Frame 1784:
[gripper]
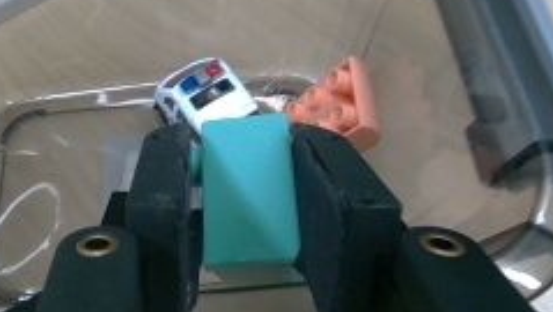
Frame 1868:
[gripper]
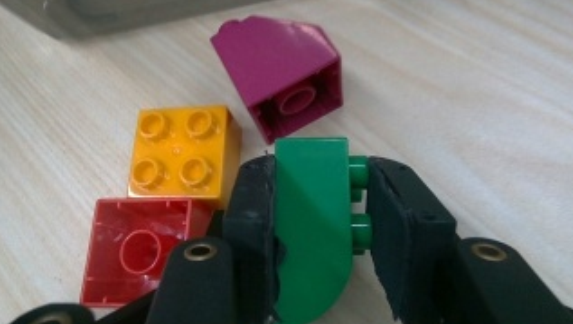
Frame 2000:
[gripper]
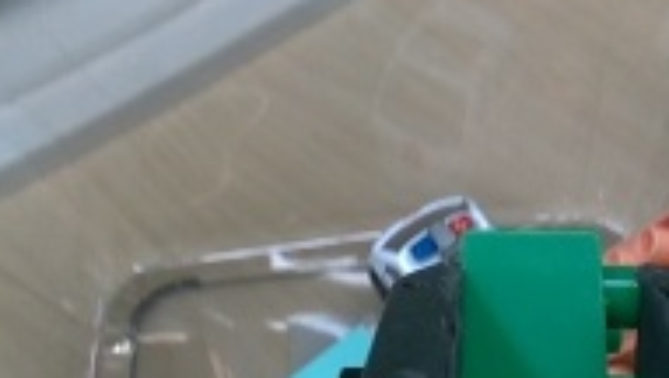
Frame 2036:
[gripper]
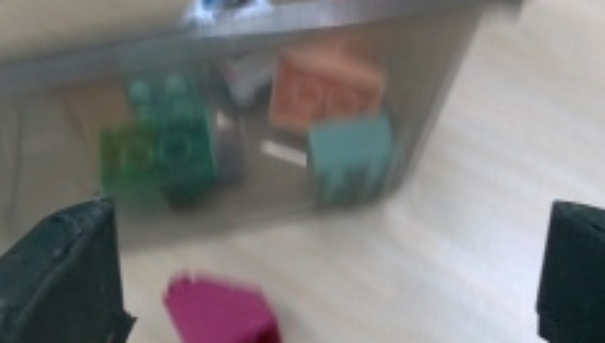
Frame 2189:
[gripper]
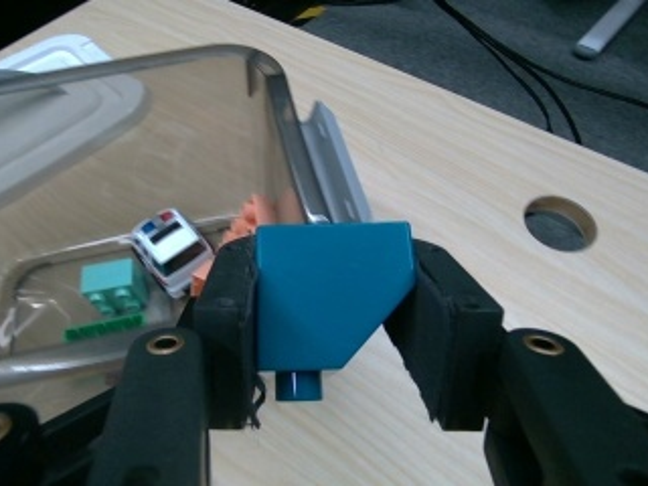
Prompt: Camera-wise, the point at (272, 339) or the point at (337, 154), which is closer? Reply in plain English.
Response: The point at (272, 339) is in front.

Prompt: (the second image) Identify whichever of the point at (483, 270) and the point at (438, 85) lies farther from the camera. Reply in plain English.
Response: The point at (438, 85) lies farther out.

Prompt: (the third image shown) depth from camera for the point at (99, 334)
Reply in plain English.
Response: That's 0.282 m.

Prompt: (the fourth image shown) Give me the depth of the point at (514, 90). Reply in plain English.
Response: I'd estimate 0.278 m.

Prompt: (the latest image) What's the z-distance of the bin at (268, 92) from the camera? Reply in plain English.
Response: Roughly 0.216 m from the viewpoint.

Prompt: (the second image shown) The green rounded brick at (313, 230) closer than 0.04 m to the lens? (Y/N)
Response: N

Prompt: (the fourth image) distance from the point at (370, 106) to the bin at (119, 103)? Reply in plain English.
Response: About 0.075 m apart.

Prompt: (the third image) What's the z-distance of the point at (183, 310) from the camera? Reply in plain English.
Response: 0.279 m, roughly.

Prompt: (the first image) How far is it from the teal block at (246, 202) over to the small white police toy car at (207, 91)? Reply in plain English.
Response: Straight line: 0.139 m.

